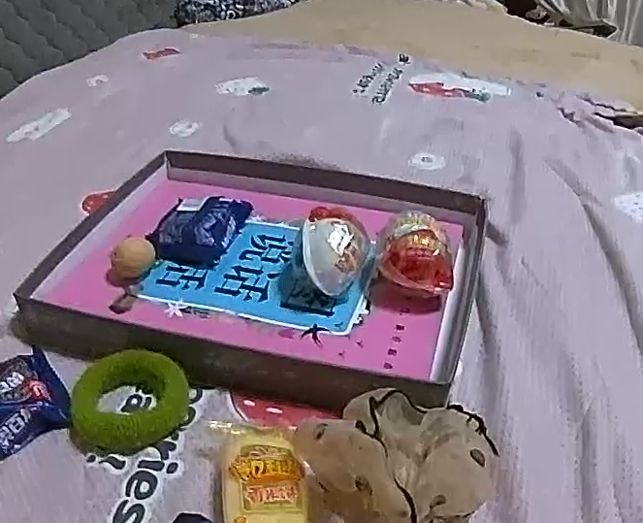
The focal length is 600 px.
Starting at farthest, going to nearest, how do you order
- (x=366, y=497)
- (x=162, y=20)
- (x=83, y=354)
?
(x=162, y=20) > (x=83, y=354) > (x=366, y=497)

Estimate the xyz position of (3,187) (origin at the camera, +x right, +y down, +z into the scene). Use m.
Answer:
(-0.336, -0.086, 0.556)

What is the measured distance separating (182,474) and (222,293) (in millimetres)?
157

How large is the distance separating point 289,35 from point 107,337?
0.922 meters

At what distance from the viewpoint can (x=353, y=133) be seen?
64.0cm

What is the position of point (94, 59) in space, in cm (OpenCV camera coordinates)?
(-38.6, -33.5, 89.7)

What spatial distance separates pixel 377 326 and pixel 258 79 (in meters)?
0.514

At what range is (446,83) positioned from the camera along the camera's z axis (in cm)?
83.2

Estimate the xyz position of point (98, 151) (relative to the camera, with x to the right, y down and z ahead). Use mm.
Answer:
(-249, -124, 618)

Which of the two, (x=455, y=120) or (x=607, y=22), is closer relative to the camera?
(x=455, y=120)

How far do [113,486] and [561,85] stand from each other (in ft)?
2.911

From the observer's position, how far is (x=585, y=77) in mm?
1018

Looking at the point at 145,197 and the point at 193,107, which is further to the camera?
the point at 193,107

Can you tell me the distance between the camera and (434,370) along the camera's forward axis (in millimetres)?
357

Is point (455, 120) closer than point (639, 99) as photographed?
Yes

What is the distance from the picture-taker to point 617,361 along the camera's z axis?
357 mm

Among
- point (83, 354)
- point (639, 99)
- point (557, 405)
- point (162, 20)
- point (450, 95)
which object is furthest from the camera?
point (162, 20)

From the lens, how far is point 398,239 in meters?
0.404

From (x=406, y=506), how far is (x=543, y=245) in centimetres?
31.3

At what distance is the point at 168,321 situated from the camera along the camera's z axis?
0.401 metres

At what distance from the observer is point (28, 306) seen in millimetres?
379

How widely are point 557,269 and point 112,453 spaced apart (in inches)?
13.75

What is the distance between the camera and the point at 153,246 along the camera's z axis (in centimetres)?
46.1
